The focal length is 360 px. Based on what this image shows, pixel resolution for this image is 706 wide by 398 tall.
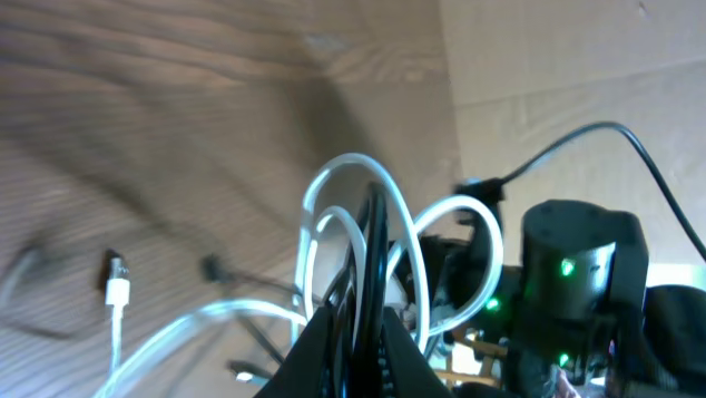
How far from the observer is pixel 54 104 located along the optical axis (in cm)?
19.6

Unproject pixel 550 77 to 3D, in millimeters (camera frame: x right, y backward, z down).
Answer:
(423, -764, -260)

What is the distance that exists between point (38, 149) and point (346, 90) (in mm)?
329

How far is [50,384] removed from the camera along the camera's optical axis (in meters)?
0.189

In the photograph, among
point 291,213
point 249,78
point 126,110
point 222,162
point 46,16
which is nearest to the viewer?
point 46,16

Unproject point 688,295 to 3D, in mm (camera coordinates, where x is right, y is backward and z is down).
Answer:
(231, -245, 67)

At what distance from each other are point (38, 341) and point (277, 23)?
0.309m

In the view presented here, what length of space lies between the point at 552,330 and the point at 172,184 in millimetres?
282

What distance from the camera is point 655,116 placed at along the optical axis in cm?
70.5

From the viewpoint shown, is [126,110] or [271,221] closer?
[126,110]

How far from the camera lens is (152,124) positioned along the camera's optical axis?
24.2cm

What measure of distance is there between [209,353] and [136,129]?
0.549 ft

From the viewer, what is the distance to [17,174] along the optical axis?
18.2cm

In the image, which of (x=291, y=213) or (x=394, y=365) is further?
(x=291, y=213)

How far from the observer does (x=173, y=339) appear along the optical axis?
0.246 meters

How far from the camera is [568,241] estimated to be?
219mm

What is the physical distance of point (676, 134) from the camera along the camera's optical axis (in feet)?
2.290

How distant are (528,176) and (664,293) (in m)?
0.625

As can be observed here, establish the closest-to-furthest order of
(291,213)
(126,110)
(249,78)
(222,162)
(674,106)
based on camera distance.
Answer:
(126,110) < (222,162) < (249,78) < (291,213) < (674,106)

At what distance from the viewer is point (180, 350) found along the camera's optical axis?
0.820 feet

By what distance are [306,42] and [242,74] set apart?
110 millimetres

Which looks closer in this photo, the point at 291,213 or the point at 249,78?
the point at 249,78

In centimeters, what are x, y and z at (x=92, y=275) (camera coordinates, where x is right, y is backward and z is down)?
(-15.0, -20.8, 4.4)
